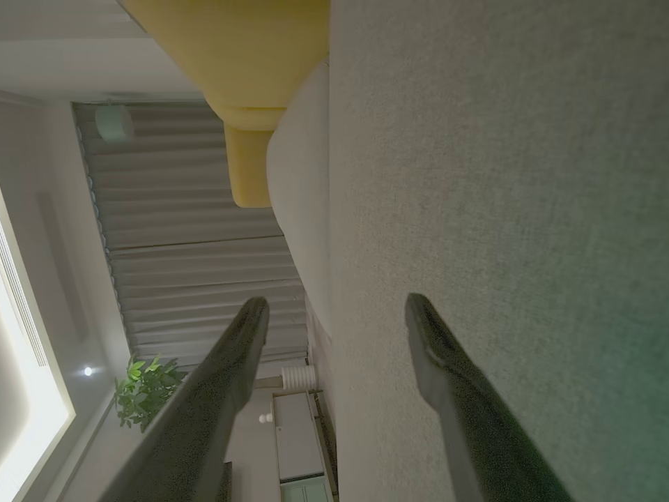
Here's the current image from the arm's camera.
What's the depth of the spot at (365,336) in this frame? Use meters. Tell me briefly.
From where the picture was taken, the spot at (365,336) is about 0.262 m away.

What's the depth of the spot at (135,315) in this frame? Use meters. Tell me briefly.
From where the picture was taken, the spot at (135,315) is about 3.766 m away.

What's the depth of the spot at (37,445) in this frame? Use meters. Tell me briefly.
From where the picture was taken, the spot at (37,445) is about 2.560 m away.

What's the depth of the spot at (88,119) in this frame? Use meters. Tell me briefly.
From where the picture was taken, the spot at (88,119) is about 3.258 m away.

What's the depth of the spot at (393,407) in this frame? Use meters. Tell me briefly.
From where the picture was taken, the spot at (393,407) is about 0.216 m away.

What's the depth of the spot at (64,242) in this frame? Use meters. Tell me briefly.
From where the picture was taken, the spot at (64,242) is about 3.385 m away.

